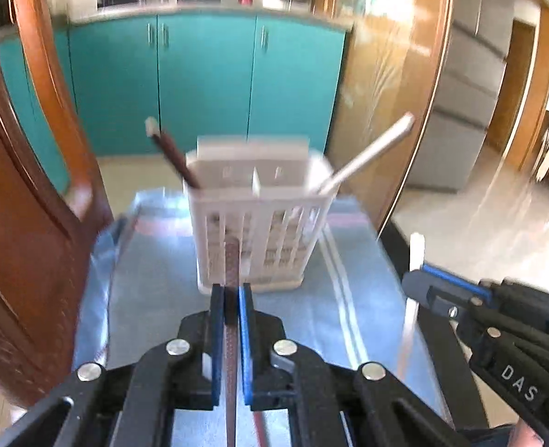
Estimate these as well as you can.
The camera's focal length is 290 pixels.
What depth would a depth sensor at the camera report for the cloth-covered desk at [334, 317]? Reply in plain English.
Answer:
34.9 centimeters, roughly.
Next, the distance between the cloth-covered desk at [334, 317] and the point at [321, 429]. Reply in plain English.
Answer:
The distance is about 31.5 centimeters.
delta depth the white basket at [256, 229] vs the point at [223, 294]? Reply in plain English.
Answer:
By about 18.3 centimeters.
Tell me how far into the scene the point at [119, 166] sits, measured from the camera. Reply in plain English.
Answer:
Estimated at 128.1 centimeters.
